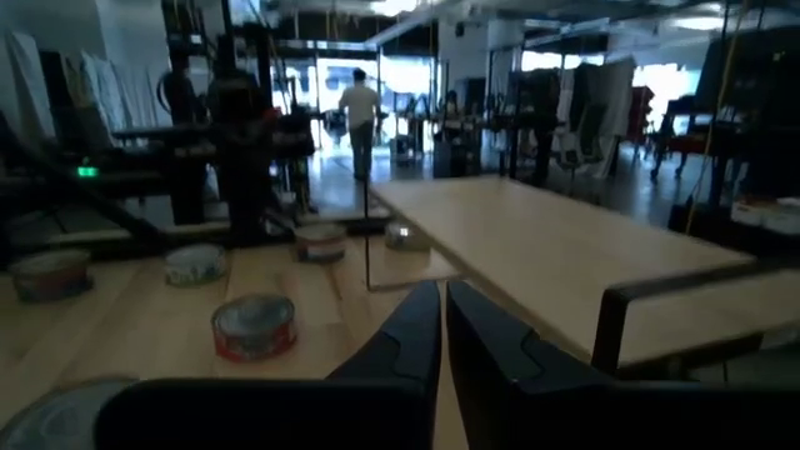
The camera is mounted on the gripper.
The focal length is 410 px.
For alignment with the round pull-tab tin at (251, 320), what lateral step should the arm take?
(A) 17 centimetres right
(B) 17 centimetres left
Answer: (B) 17 centimetres left
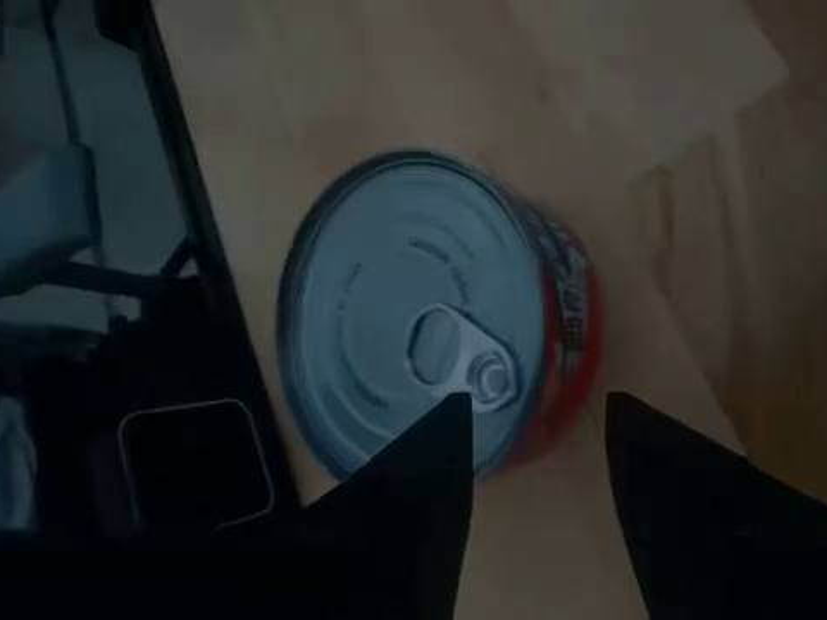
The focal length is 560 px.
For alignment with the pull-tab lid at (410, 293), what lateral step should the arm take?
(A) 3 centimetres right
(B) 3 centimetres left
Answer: (B) 3 centimetres left
